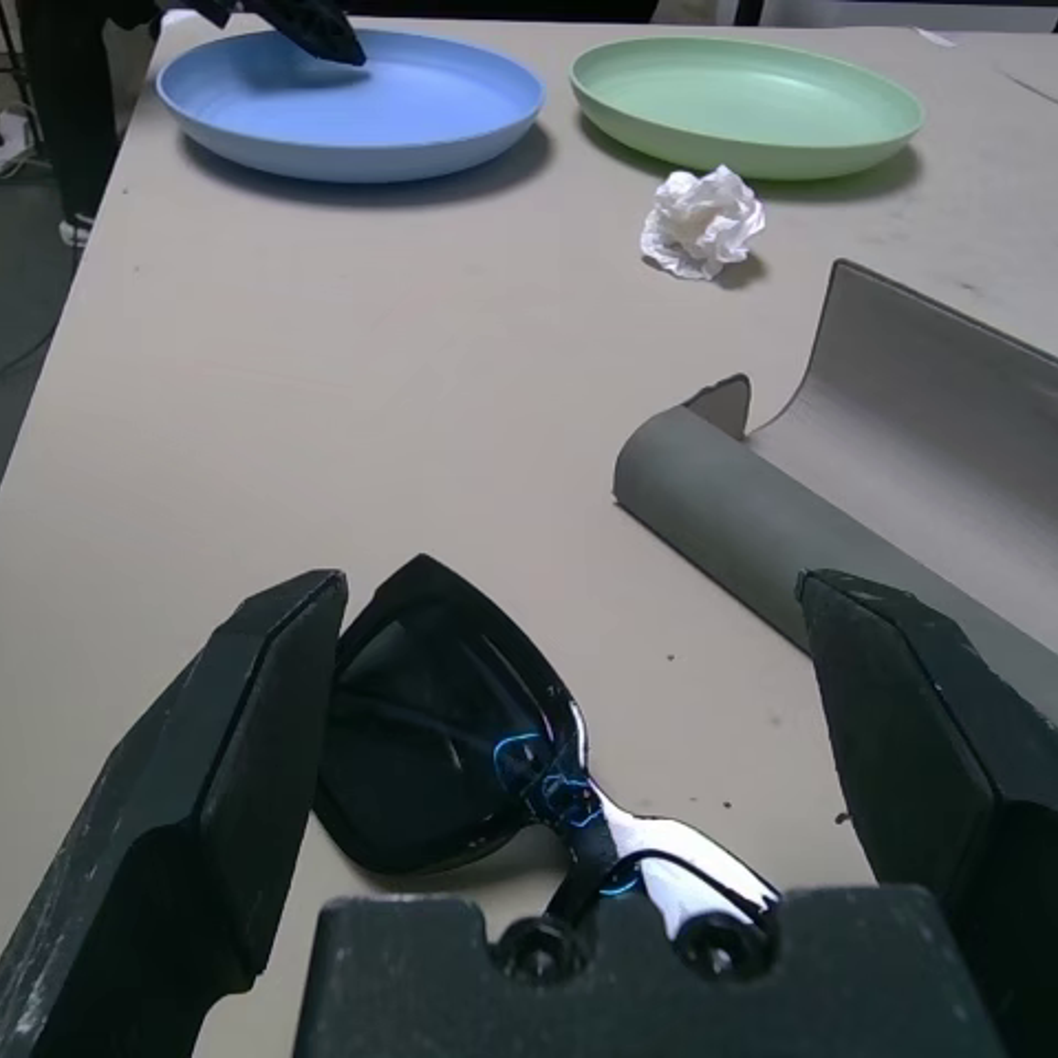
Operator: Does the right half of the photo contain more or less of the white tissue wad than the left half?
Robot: More
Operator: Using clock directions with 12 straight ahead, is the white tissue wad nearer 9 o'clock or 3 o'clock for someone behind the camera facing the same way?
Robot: 3 o'clock
